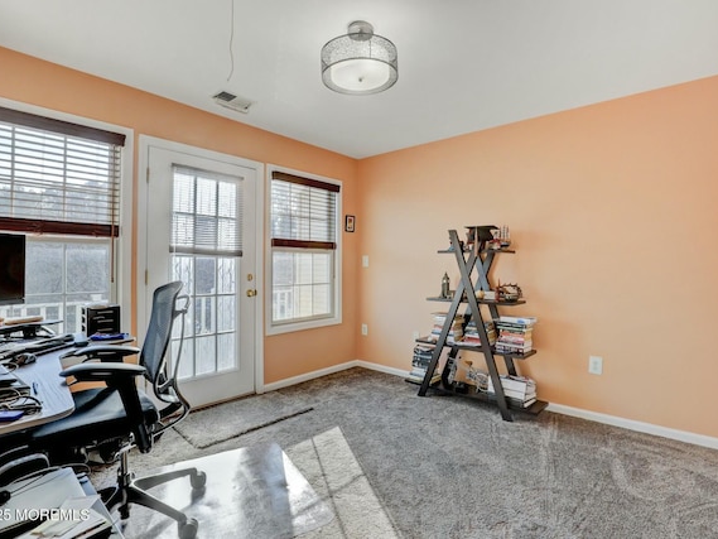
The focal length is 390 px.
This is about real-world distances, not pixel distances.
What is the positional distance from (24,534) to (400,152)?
12.3 ft

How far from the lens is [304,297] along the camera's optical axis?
12.7 ft

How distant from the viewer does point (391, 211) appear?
13.2ft

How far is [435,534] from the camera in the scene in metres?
1.62

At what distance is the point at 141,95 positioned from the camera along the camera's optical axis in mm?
2702

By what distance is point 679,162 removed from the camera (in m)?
2.46

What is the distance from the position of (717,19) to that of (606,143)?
95 cm

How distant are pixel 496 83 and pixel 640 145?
108cm

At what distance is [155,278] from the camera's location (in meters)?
2.77

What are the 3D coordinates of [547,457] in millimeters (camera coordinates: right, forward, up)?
(1097, 2243, -1096)

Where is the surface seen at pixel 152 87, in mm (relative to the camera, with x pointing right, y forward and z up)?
(-1394, 2663, 1226)

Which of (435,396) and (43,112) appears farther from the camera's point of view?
(435,396)

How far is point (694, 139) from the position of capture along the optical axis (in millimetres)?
2407

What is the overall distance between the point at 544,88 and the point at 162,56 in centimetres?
239

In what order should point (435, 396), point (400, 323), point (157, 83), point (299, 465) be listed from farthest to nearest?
point (400, 323)
point (435, 396)
point (157, 83)
point (299, 465)

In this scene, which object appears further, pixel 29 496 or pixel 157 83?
pixel 157 83

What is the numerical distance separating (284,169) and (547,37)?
2311mm

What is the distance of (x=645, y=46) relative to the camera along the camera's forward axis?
2.07 metres

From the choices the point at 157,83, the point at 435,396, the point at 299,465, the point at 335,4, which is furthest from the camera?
the point at 435,396

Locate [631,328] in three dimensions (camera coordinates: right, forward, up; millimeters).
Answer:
(1873, 2628, -407)

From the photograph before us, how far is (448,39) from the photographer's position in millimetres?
2045

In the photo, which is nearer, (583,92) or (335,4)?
(335,4)

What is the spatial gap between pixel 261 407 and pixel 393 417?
3.36ft
